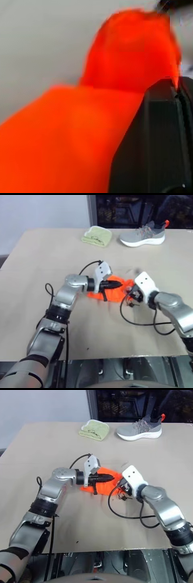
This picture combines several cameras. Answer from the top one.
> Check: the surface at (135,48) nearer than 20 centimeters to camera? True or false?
true
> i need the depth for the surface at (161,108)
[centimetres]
~7.3 centimeters
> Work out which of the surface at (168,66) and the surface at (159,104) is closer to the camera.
the surface at (159,104)
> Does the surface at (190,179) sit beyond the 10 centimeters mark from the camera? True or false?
false
